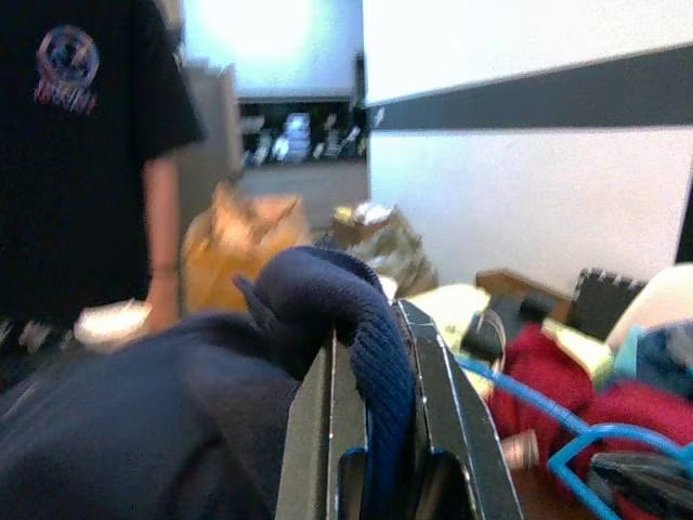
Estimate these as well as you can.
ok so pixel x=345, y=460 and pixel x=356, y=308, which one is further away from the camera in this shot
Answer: pixel x=356, y=308
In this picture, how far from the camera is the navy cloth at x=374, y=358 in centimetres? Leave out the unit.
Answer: 7.3
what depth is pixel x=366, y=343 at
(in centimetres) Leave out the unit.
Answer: 7.5
